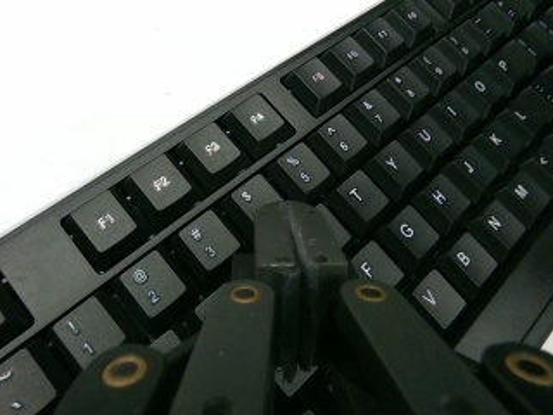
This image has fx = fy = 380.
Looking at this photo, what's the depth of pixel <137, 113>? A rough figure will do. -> Approx. 14 centimeters
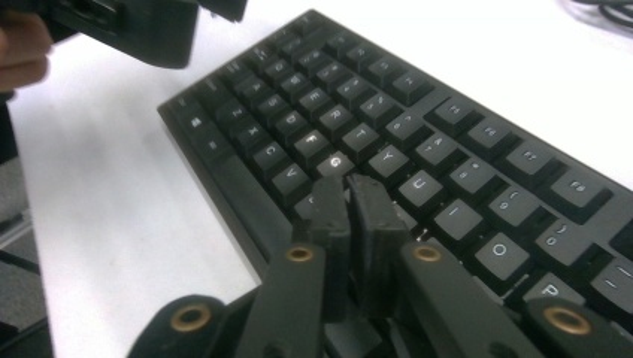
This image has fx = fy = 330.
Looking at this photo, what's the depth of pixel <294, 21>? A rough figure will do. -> Approx. 22 centimeters
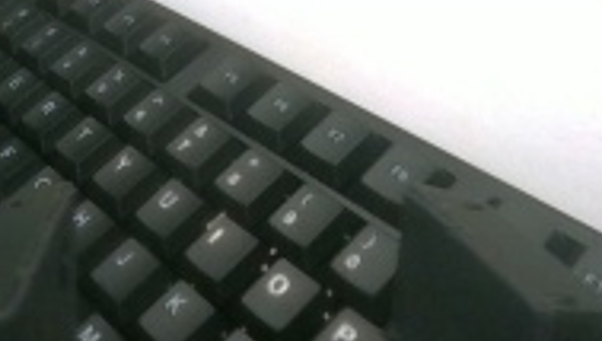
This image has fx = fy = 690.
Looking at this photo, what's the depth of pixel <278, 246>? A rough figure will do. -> Approx. 16 centimeters
